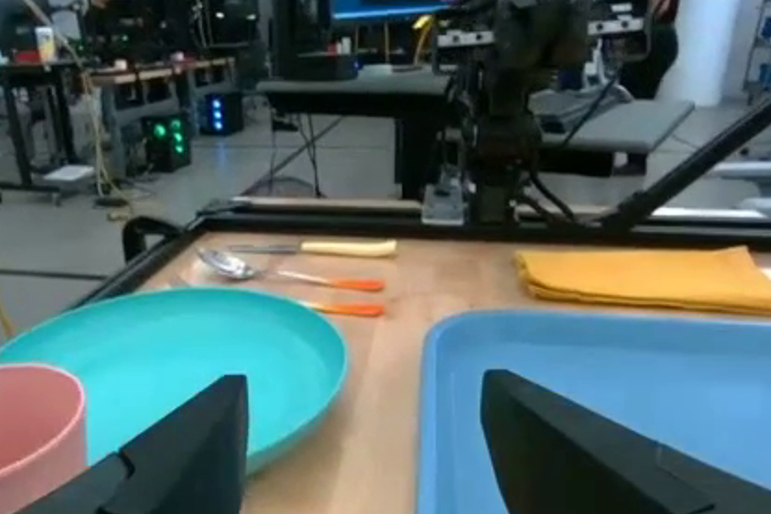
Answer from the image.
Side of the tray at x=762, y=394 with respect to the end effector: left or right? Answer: right
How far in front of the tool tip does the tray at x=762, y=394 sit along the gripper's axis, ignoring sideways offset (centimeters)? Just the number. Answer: 26.2
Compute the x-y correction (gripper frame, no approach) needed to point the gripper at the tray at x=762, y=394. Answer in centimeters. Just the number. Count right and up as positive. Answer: [30.3, -15.3]
